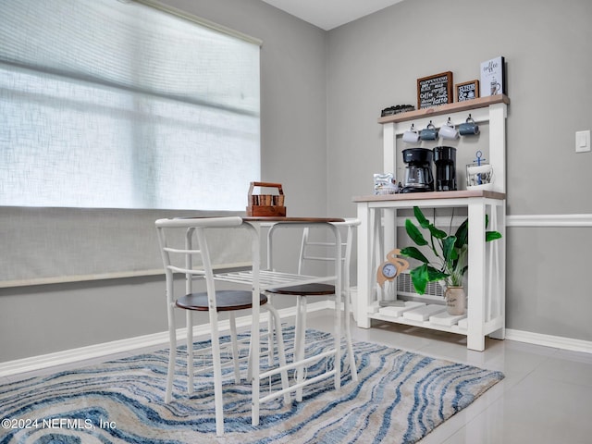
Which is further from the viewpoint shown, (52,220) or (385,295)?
(385,295)

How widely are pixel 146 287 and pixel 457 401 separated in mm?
1883

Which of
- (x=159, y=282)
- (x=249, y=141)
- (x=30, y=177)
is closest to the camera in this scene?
(x=30, y=177)

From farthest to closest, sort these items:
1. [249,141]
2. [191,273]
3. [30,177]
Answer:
1. [249,141]
2. [30,177]
3. [191,273]

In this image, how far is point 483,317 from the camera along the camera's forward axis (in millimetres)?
2469

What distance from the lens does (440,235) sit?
2.71 m

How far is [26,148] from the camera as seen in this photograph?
86.8 inches

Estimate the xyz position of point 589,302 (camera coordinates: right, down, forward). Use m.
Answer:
(1.70, 0.47, 2.47)

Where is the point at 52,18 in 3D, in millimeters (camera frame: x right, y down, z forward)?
(-1302, -1084, 2283)

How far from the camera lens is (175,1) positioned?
2.82m

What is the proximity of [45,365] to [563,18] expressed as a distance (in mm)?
3559

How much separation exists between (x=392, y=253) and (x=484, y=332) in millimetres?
737

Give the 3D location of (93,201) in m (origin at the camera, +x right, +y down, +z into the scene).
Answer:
(-1.15, -0.12, 2.43)

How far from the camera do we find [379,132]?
3506mm

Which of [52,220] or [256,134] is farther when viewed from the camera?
[256,134]

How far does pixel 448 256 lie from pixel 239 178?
5.11ft

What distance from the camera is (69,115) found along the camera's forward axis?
92.3 inches

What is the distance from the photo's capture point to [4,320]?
2.16m

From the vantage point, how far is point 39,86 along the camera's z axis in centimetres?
224

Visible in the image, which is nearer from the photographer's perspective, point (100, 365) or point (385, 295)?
point (100, 365)

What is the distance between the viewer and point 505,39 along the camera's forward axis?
2803mm

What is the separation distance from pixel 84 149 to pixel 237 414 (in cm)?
167

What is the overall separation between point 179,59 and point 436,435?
2583 mm
